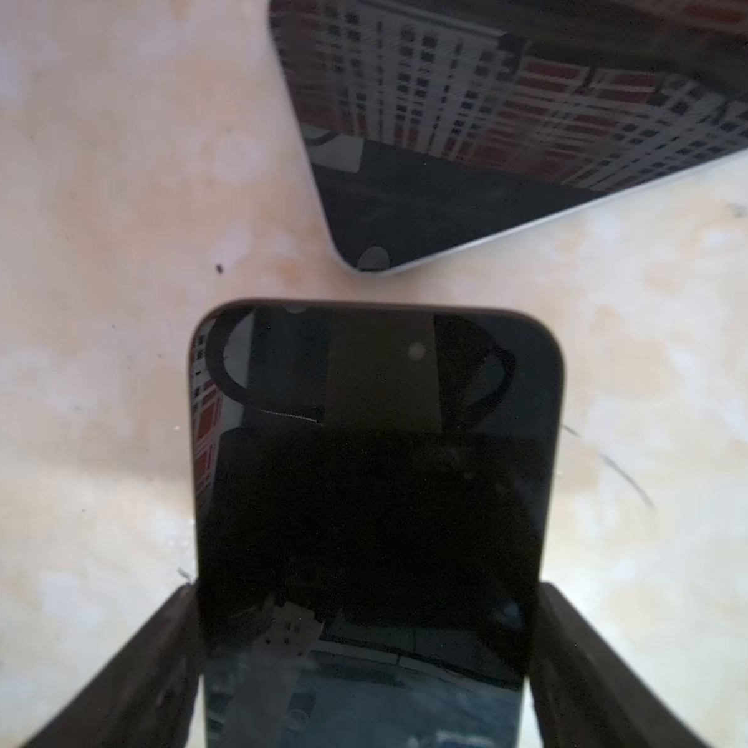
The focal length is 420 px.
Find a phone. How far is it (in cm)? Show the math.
Position in the image: (316, 611)
Opposite edges: (196, 524), (545, 524)
Size in the image = 545 - 196 = 349 px
Physical size ≈ 6.9 cm
Distance = focal length · physical size / size in the image = 420 · 6.9 / 349 = 8.3 cm
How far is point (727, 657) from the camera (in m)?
0.137
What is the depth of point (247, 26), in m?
0.106
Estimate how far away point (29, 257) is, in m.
0.113
